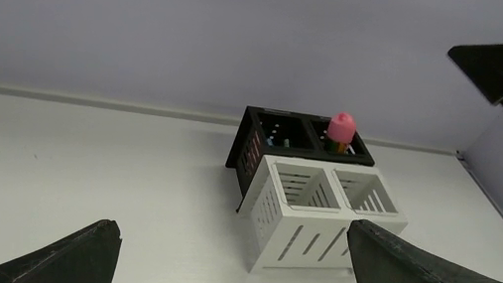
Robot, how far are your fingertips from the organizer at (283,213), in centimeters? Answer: 31.1
